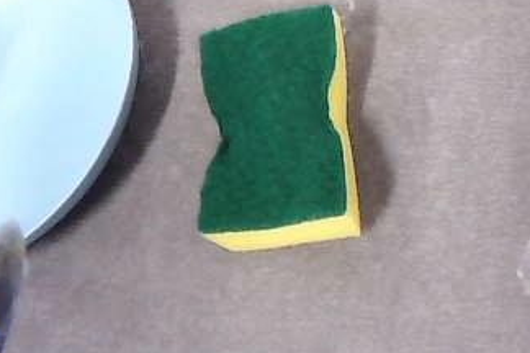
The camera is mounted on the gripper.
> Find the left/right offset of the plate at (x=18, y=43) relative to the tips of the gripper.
About 6.0 in left, I think.
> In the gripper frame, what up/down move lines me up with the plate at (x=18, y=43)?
Go 1.9 in down.
